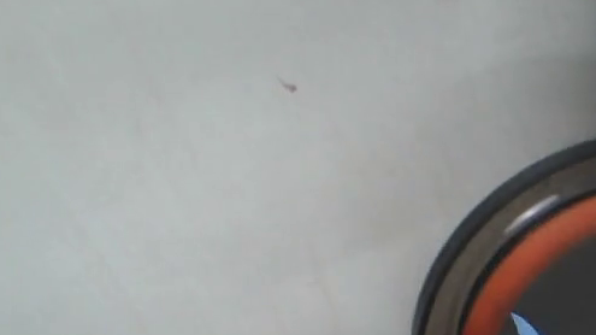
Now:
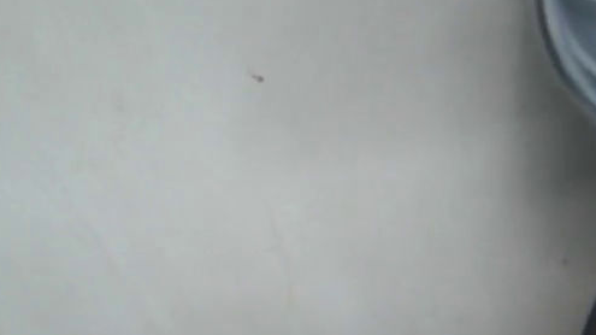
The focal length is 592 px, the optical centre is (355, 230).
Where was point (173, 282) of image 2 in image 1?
[216, 329]
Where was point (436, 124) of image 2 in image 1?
[510, 125]
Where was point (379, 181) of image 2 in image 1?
[446, 196]
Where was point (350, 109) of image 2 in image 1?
[410, 114]
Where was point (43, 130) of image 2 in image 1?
[69, 164]
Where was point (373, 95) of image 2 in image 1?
[436, 96]
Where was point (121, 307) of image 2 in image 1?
out of view
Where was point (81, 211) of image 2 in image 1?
[112, 254]
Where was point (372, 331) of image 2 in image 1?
out of view
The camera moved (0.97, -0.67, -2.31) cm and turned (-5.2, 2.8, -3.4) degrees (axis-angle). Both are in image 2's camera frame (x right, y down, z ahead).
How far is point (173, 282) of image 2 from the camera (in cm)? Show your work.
Same point in image 1: (216, 329)
Lens distortion: small
Without the rotation = (216, 329) rotated by (5.2, -2.8, 3.4) degrees = (183, 266)
Parallax in y = 266 − 282 = -16 px
Pixels from centre = 266 − 230 = 36 px
Depth = (focal length × move down − pixels from centre × move ahead) ÷ parallax = (592 × (-0.67) − 36 × (-2.31)) ÷ (-16) = (-396.64 − (-83.16)) ÷ (-16) = -313.48 ÷ (-16) = 19.6 cm
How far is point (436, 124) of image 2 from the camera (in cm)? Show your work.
Same point in image 1: (510, 125)
Lens distortion: small
Without the rotation = (510, 125) rotated by (5.2, -2.8, 3.4) degrees = (490, 79)
Parallax in x = 490 − 436 = 54 px
Pixels from centre = 490 − 355 = 135 px
Depth = (focal length × move right − pixels from centre × move ahead) ÷ parallax = (592 × 0.97 − 135 × (-2.31)) ÷ 54 = (574.24 − (-311.85)) ÷ 54 = 886.09 ÷ 54 = 16.4 cm
